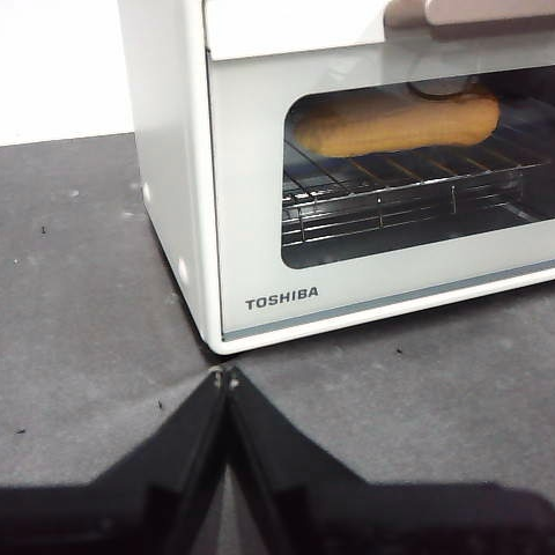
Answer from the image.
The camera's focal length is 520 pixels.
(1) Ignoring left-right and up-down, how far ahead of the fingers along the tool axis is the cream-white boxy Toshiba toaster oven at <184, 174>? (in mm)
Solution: 136 mm
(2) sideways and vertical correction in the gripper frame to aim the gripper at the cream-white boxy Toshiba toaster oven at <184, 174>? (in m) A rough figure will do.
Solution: Left 0.02 m, then up 0.03 m
